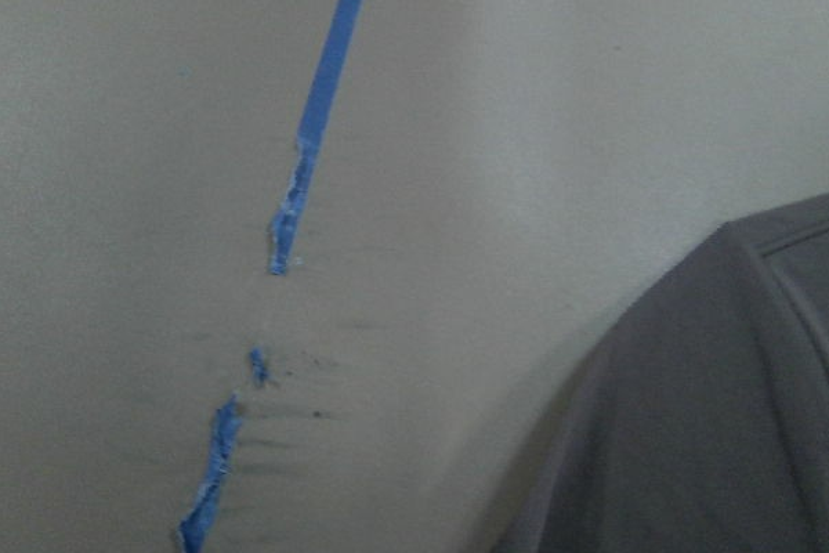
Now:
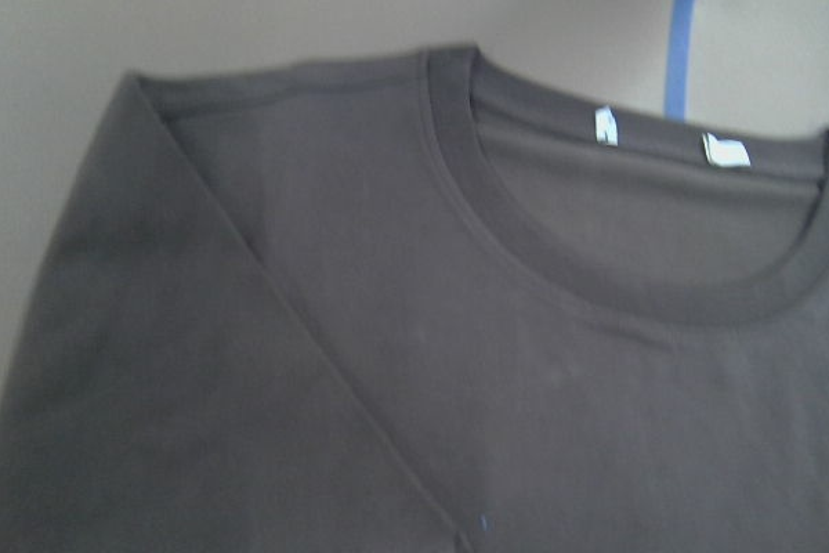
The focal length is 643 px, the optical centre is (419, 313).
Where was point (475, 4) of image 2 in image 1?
out of view
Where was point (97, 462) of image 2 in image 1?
out of view
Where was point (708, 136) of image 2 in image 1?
out of view
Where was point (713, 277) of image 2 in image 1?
out of view
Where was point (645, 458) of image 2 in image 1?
out of view
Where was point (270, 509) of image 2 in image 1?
out of view
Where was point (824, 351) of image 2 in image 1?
out of view
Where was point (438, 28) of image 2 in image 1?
out of view
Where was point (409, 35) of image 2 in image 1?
out of view
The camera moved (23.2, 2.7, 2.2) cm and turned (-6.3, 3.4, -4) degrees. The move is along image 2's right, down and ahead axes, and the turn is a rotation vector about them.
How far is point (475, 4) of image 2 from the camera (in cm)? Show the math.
Same point in image 1: out of view, so can't triangulate
Estimated depth ≈ 28.1 cm
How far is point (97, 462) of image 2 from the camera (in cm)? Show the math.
Same point in image 1: out of view, so can't triangulate
Estimated depth ≈ 19.6 cm
